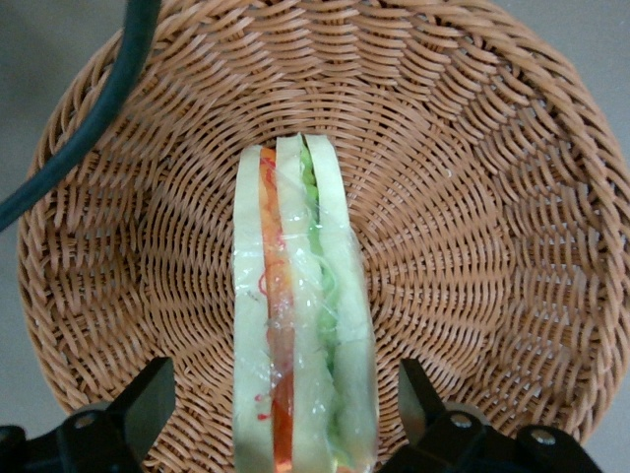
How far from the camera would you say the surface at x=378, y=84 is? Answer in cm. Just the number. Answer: 20
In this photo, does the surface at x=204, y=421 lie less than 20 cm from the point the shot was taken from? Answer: no
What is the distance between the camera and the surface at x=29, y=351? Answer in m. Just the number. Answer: 0.26
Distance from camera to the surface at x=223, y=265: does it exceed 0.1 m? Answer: yes
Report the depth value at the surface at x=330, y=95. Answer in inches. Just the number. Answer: 8
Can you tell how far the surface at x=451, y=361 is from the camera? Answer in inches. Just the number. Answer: 9
